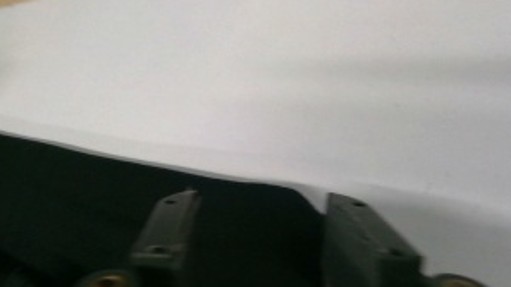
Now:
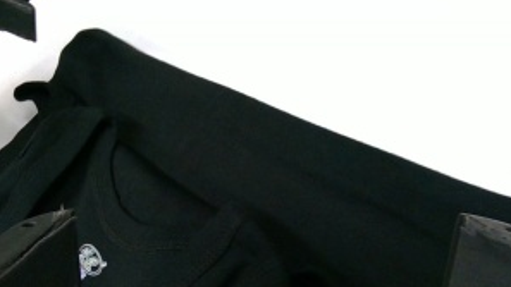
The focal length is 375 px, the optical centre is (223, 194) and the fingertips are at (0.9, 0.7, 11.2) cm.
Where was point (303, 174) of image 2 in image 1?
[96, 211]
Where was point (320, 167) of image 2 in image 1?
[109, 200]
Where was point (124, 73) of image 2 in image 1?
out of view
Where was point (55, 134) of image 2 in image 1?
out of view
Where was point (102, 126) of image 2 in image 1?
out of view
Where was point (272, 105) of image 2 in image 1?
[77, 147]
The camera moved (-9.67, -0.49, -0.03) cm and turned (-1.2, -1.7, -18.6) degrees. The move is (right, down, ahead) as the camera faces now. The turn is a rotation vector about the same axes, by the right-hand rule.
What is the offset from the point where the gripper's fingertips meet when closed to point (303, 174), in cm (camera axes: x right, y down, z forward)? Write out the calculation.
Match in image 1: (96, 211)
Lens distortion: small
Corrected for the turn = (96, 211) rotated by (1.2, 1.7, 18.6) degrees = (111, 164)
Shift in x = 111 - 303 = -192 px
Pixels from centre = 111 - 223 = -112 px
Depth = (focal length * move right - pixels from centre * move ahead) / shift = (375 * (-9.67) - (-112) * (-0.03)) / (-192) = (-3626.25 - 3.36) / (-192) = -3629.61 / (-192) = 18.9 cm
Right of the camera = (x - centre x) * depth / focal length = (303 - 223) * 18.9 / 375 = 4.0 cm
Down from the camera = (y - centre y) * depth / focal length = (174 - 194) * 18.9 / 375 = -1.0 cm
Offset = (right, down, depth) - fingertips = (4.0, -1.0, 18.9) - (0.9, 0.7, 11.2) = (3.1, -1.7, 7.7) cm
Between the fingers? no
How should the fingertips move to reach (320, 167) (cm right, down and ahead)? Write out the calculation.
Match in image 1: (109, 200)
Lens distortion: small
Corrected for the turn = (109, 200) rotated by (1.2, 1.7, 18.6) degrees = (126, 158)
Shift in x = 126 - 320 = -194 px
Pixels from centre = 126 - 223 = -97 px
Depth = (focal length * move right - pixels from centre * move ahead) / shift = (375 * (-9.67) - (-97) * (-0.03)) / (-194) = (-3626.25 - 2.91) / (-194) = -3629.16 / (-194) = 18.7 cm
Right of the camera = (x - centre x) * depth / focal length = (320 - 223) * 18.7 / 375 = 4.8 cm
Down from the camera = (y - centre y) * depth / focal length = (167 - 194) * 18.7 / 375 = -1.3 cm
Offset = (right, down, depth) - fingertips = (4.8, -1.3, 18.7) - (0.9, 0.7, 11.2) = (3.9, -2.0, 7.5) cm
Between the fingers? no
